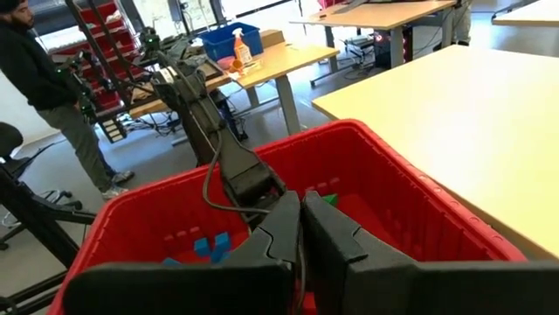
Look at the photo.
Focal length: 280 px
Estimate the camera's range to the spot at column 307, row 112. Approximately 294.0 centimeters.
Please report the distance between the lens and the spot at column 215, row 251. Approximately 55.5 centimeters.
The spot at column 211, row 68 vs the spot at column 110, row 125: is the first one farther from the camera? Yes.
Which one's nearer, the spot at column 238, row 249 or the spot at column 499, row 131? The spot at column 238, row 249.
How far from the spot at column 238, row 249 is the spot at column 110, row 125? Approximately 236.6 centimeters.
